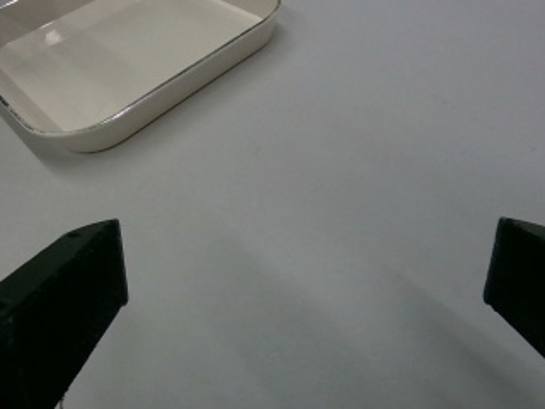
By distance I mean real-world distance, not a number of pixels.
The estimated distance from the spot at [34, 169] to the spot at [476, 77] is 21.3 cm.
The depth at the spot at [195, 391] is 10.8 cm.
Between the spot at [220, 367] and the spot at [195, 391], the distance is 1.0 cm.
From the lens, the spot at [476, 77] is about 17.9 cm away.
